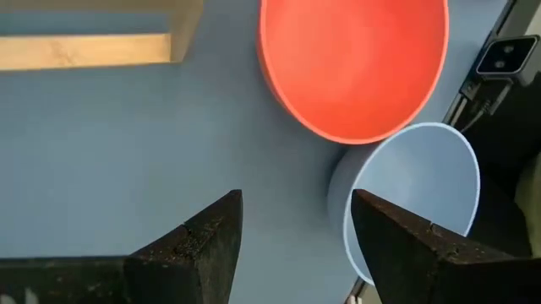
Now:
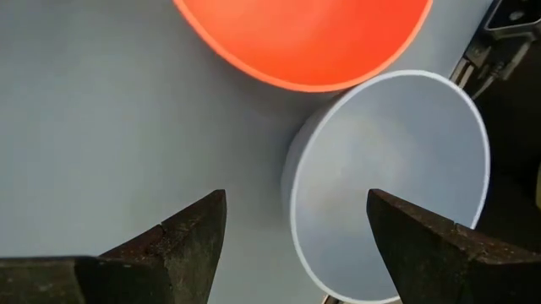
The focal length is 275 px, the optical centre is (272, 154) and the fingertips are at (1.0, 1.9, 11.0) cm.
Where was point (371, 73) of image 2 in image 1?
[394, 129]
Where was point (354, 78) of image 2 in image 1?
[384, 133]
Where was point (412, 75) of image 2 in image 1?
[427, 126]
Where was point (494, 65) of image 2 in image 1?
[483, 102]
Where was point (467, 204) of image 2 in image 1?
[463, 211]
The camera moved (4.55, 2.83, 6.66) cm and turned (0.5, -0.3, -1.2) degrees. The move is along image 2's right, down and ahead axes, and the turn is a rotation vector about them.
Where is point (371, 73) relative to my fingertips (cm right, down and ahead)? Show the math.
Same point in image 1: (394, 129)
Lens distortion: small
Corrected for the turn = (394, 129) rotated by (-0.5, 0.3, 1.2) degrees = (396, 134)
Parallax in y = 134 - 73 = 61 px
Pixels from centre = 134 - 154 = -20 px
Depth = (focal length · move down - pixels from centre · move ahead) / parallax = (275 · 2.83 - (-20) · 6.66) / 61 = (778.25 - (-133.2)) / 61 = 911.45 / 61 = 14.9 cm
Right of the camera = (x - centre x) · depth / focal length = (371 - 272) · 14.9 / 275 = 5.4 cm
Down from the camera = (y - centre y) · depth / focal length = (73 - 154) · 14.9 / 275 = -4.4 cm
Offset = (right, down, depth) - fingertips = (5.4, -4.4, 14.9) - (1.0, 1.9, 11.0) = (4.4, -6.3, 3.9) cm
Would closing now pinch that exact spot? no
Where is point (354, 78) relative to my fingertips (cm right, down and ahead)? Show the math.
Same point in image 1: (384, 133)
Lens distortion: small
Corrected for the turn = (384, 133) rotated by (-0.5, 0.3, 1.2) degrees = (386, 138)
Parallax in y = 138 - 78 = 60 px
Pixels from centre = 138 - 154 = -16 px
Depth = (focal length · move down - pixels from centre · move ahead) / parallax = (275 · 2.83 - (-16) · 6.66) / 60 = (778.25 - (-106.56)) / 60 = 884.81 / 60 = 14.7 cm
Right of the camera = (x - centre x) · depth / focal length = (354 - 272) · 14.7 / 275 = 4.4 cm
Down from the camera = (y - centre y) · depth / focal length = (78 - 154) · 14.7 / 275 = -4.1 cm
Offset = (right, down, depth) - fingertips = (4.4, -4.1, 14.7) - (1.0, 1.9, 11.0) = (3.4, -6.0, 3.7) cm
Would closing now pinch that exact spot? no
